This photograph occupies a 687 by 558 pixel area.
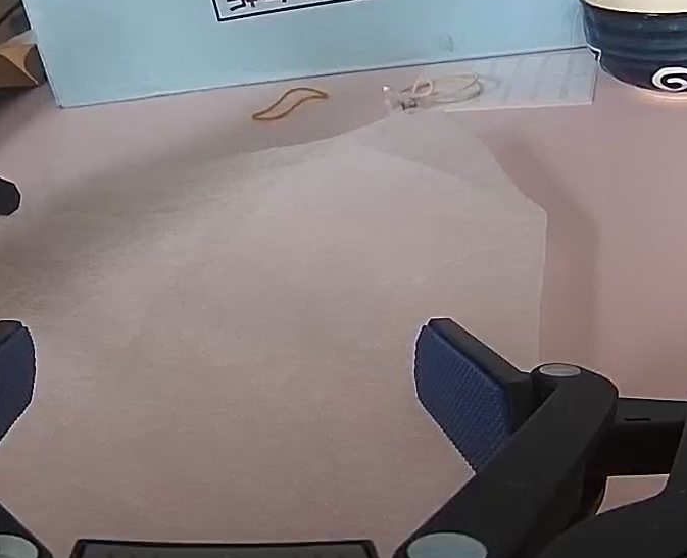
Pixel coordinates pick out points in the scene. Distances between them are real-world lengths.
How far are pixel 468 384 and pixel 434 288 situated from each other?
166 millimetres

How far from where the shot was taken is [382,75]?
0.498 meters

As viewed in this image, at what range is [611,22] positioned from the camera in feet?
1.153

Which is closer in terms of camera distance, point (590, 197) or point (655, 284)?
point (655, 284)

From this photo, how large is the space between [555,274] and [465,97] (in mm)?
197

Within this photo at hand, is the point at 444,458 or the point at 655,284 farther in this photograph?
the point at 655,284

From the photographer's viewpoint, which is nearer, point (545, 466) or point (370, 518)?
point (545, 466)

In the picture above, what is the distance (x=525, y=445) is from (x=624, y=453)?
0.062 ft

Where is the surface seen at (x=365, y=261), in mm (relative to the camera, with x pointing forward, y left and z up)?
(303, -9, 7)

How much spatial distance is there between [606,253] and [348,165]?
0.510ft

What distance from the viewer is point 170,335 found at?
284mm

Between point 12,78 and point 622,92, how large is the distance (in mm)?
571

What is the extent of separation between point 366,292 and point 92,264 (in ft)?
0.461

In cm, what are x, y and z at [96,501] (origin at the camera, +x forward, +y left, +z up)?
(21.2, 7.0, -6.8)

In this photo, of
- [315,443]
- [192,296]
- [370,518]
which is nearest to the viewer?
[370,518]

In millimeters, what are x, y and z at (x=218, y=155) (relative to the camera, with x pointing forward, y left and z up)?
(434, 72, 71)

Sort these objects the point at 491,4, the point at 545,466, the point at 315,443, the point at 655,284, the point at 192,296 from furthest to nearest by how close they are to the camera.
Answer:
1. the point at 491,4
2. the point at 192,296
3. the point at 655,284
4. the point at 315,443
5. the point at 545,466

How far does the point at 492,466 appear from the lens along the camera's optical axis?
7.8 cm

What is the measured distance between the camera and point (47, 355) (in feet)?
0.934

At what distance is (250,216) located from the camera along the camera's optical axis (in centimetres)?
35.6

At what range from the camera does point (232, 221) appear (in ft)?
1.169

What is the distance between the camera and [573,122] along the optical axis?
37.2 cm

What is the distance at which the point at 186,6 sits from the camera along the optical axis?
1.729ft
